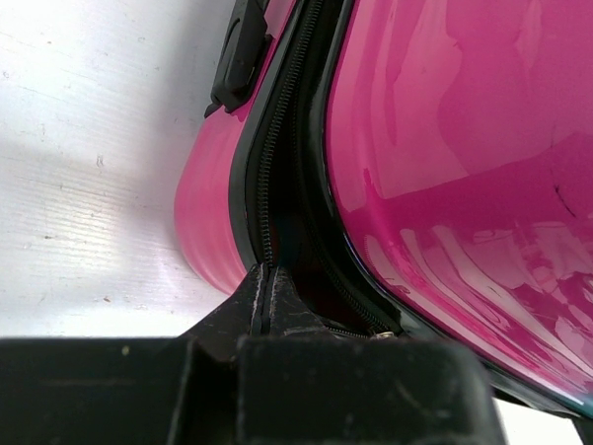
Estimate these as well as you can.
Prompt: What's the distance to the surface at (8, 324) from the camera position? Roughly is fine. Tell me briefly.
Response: About 19 cm.

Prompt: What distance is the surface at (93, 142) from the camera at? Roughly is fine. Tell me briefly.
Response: 22 cm from the camera.

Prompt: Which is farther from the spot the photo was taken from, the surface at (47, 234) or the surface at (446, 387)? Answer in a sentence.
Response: The surface at (47, 234) is the more distant one.

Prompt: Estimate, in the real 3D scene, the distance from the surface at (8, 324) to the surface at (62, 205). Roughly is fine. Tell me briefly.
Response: About 7 cm.

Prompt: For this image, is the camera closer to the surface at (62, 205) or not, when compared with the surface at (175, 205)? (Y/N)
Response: Y

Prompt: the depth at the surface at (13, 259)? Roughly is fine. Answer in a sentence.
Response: I'd estimate 19 cm.

